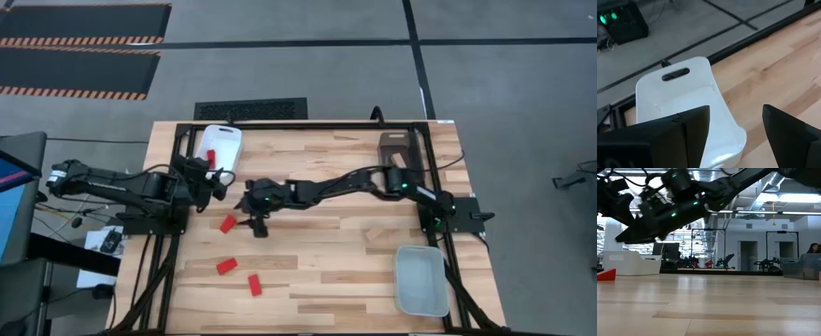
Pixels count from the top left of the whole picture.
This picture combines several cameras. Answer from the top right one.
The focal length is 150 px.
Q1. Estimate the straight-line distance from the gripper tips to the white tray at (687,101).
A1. approximately 9.5 in

